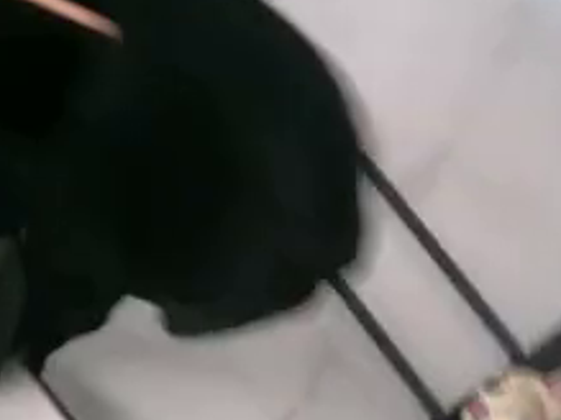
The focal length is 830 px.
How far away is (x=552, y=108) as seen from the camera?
1.247 metres

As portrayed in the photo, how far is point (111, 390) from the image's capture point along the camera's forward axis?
998 mm

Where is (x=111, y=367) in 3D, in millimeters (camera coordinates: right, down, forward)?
(-209, 195, 1010)

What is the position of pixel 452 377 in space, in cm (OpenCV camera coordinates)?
(22.0, 21.7, 105.9)

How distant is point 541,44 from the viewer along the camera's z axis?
128.8 centimetres

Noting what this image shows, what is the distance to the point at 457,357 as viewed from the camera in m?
1.072

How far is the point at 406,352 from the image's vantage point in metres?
1.065

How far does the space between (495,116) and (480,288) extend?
270 millimetres

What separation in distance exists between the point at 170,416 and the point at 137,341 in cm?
10.2

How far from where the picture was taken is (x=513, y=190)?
3.899ft

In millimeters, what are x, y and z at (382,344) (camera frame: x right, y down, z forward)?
(131, 174, 1063)

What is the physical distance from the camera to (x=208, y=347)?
103.8cm

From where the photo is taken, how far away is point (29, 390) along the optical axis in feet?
2.405

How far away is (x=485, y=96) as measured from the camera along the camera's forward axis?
4.076 ft
